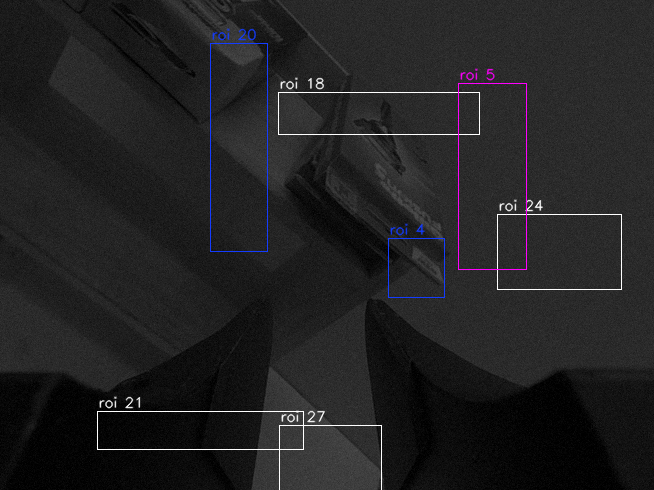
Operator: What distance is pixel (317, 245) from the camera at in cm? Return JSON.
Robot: {"result_cm": 32.7}
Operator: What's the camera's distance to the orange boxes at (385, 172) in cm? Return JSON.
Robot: {"result_cm": 27.6}
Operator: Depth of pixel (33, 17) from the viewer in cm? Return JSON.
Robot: {"result_cm": 39.3}
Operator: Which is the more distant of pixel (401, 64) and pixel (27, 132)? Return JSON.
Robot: {"result": "pixel (401, 64)"}
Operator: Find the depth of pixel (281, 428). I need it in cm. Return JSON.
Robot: {"result_cm": 72.4}
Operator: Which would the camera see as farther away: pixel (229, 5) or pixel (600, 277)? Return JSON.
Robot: {"result": "pixel (600, 277)"}
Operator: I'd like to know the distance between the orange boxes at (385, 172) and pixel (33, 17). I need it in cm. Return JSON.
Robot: {"result_cm": 38.1}
